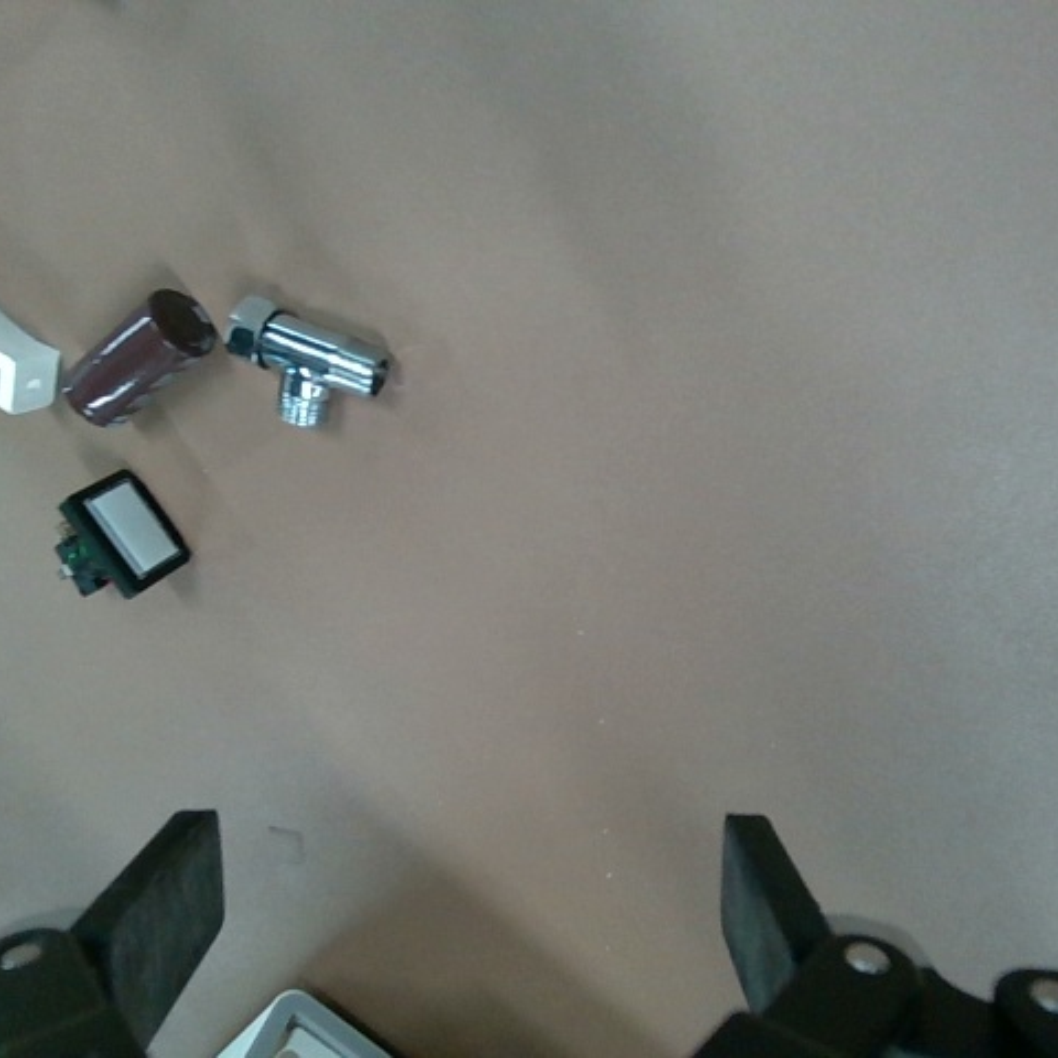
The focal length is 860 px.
From what you can see, is the brown cylinder too wide to fit between fingers opened to 4 cm?
No
Say right or left: which way should the brown cylinder move to be centred horizontally in this photo?
Right
Tell me: right or left, which way does the metal fitting have to move to be centred across the width of the photo?
Right
